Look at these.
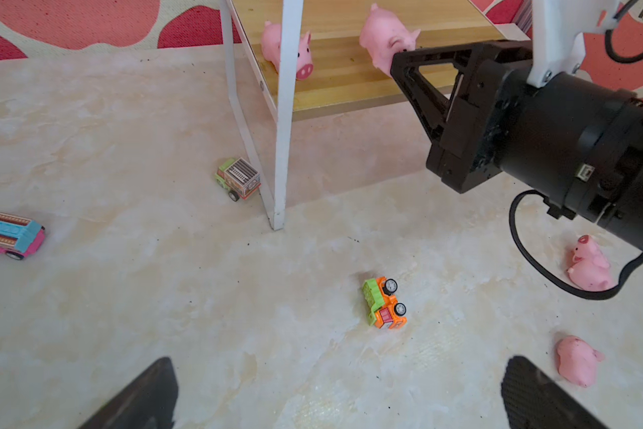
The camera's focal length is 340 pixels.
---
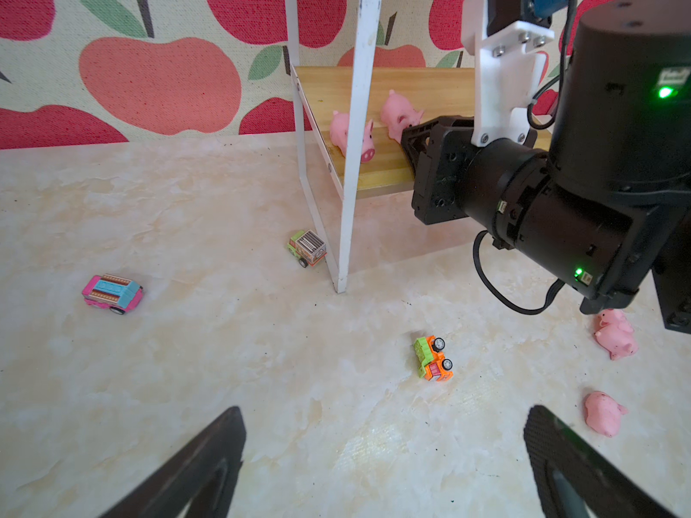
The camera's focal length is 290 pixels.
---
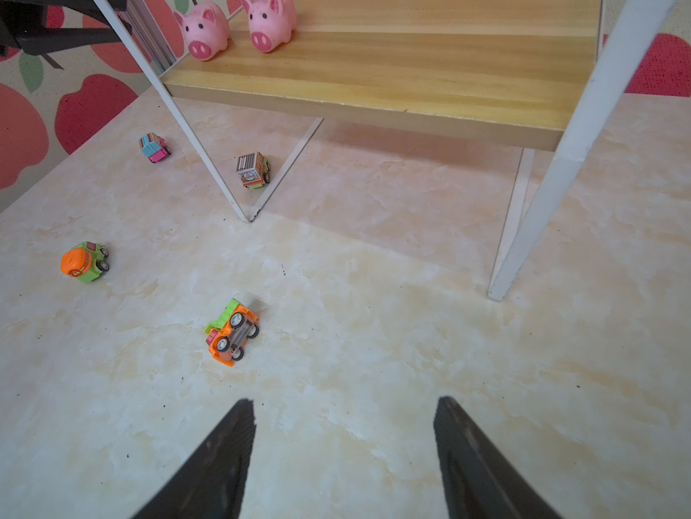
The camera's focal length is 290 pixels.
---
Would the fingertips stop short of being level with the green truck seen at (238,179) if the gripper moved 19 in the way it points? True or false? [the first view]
false

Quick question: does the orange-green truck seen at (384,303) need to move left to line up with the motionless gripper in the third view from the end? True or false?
true

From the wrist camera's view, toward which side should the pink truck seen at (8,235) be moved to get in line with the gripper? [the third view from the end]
right

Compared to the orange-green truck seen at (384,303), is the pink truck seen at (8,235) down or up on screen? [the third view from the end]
up

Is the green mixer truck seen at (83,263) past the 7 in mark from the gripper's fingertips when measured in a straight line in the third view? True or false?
true

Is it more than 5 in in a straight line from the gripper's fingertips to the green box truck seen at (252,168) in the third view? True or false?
true

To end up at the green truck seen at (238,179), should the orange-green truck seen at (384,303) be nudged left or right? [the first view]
left

